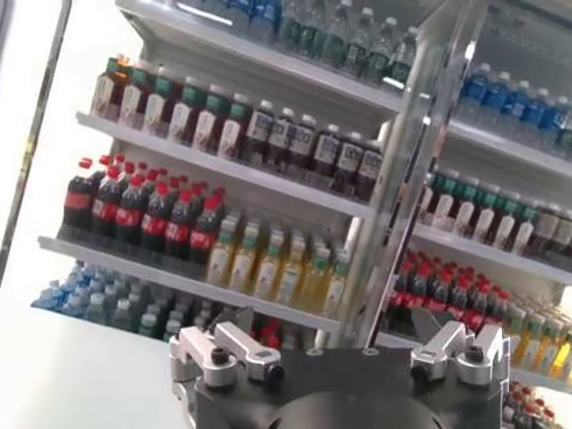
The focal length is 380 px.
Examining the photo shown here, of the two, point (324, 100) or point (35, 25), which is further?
point (35, 25)

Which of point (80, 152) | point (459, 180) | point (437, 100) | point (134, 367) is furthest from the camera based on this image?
point (80, 152)

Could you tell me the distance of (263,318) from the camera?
1.280 m

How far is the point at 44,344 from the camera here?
0.542 m

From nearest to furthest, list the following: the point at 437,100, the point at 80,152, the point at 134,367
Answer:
the point at 134,367, the point at 437,100, the point at 80,152

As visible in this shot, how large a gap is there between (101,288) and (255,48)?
861 millimetres

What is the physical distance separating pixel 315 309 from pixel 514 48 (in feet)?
4.016

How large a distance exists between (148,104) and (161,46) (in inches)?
16.13

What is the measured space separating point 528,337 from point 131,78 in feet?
4.801

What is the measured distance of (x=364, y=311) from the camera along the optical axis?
1.057 m

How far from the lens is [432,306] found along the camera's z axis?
1.180 metres

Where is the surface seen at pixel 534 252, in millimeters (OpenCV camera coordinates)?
(841, 128, 1228)

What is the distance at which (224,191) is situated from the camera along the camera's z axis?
1.320 m

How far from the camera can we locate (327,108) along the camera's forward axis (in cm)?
138.1

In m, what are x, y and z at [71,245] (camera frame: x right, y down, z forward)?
(-0.593, 0.086, 1.103)

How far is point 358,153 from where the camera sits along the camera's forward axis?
1.160 meters

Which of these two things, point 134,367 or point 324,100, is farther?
point 324,100

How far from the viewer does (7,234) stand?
1013 millimetres

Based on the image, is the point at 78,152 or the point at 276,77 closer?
the point at 276,77

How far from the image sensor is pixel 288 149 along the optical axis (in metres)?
1.157

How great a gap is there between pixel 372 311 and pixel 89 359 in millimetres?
723

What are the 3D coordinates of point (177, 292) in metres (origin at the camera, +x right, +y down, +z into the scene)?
(-0.370, 0.267, 1.347)

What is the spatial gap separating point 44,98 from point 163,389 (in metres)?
0.811
